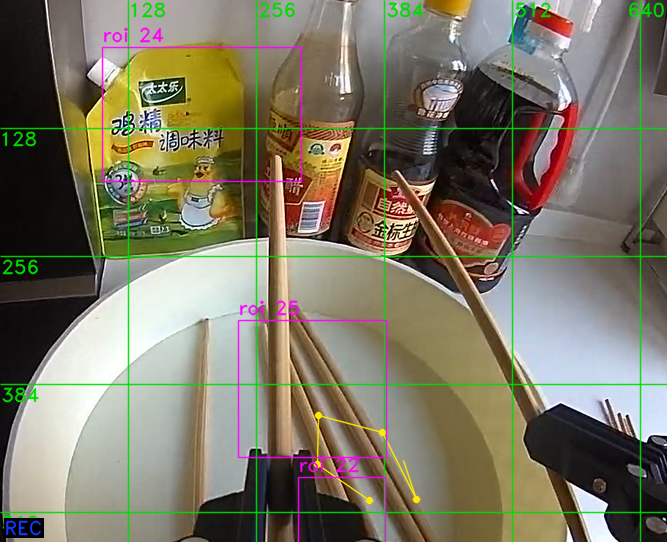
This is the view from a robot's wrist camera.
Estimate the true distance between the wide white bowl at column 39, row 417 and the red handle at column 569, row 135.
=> 391 millimeters
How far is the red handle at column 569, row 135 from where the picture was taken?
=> 301 millimeters
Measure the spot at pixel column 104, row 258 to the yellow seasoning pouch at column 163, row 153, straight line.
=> 107 millimeters
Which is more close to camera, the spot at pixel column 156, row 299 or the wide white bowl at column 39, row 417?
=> the wide white bowl at column 39, row 417
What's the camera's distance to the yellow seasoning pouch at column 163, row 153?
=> 331 millimeters
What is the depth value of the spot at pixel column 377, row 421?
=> 267 millimeters
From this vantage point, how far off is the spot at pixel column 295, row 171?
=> 318 millimeters
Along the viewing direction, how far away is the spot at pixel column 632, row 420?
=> 344 millimeters
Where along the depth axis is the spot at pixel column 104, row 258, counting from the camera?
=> 353 millimeters
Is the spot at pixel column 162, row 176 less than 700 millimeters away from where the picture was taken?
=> yes
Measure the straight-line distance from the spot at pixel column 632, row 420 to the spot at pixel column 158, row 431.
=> 411 millimeters
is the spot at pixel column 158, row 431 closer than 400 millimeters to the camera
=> yes
